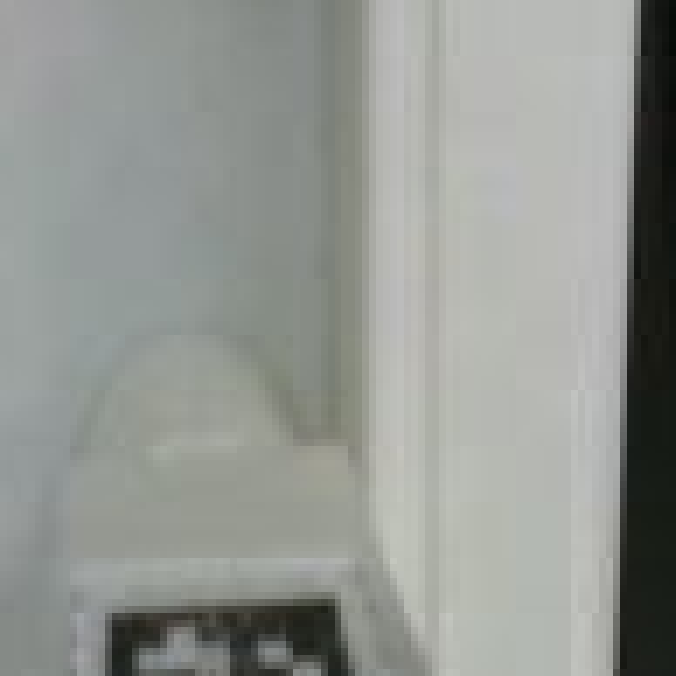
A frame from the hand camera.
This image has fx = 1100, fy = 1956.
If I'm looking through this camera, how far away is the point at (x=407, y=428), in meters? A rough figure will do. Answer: 0.12 m.
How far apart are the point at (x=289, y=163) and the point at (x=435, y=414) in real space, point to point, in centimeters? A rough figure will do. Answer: 3 cm.
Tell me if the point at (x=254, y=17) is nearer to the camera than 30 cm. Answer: Yep.
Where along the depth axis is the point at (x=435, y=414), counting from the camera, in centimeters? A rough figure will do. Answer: 12 cm.
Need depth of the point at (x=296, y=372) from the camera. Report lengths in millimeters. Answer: 143 mm.
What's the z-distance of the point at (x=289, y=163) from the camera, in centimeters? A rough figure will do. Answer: 14 cm.
